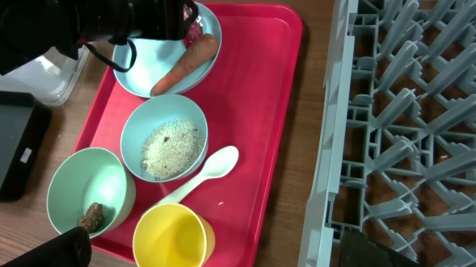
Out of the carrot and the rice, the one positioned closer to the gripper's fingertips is the rice.
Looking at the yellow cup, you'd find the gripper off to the right in this shot.
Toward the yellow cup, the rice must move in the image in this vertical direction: down.
